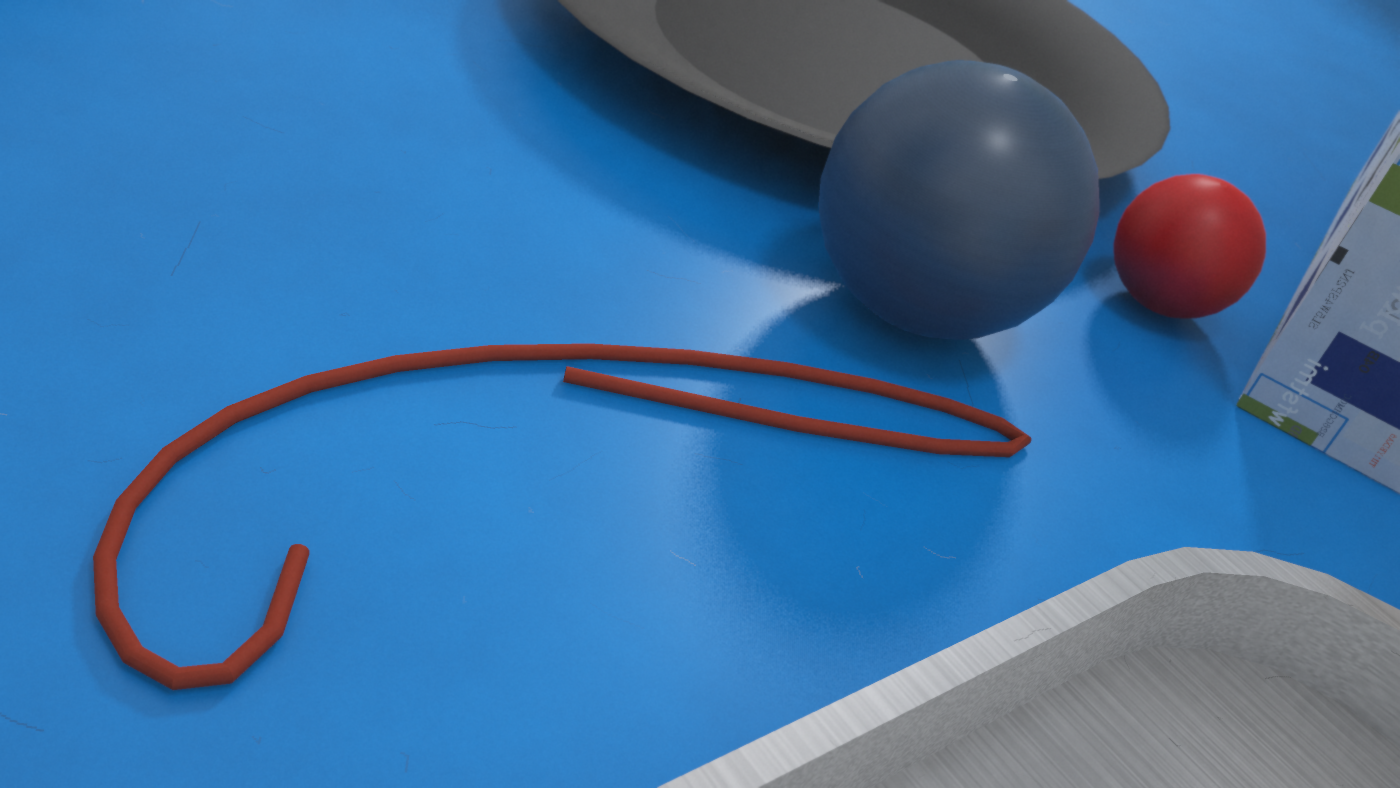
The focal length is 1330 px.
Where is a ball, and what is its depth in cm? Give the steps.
Position in the image: (1189, 246)
Edge pixels: (1189, 174), (1189, 317)
Apparent size = 317 - 174 = 143 px
Actual size ≈ 3.8 cm
Depth = focal length * actual size / apparent size = 1330 * 3.8 / 143 = 35.3 cm
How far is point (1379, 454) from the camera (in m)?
0.333
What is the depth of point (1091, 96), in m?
0.458
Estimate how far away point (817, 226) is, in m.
0.366
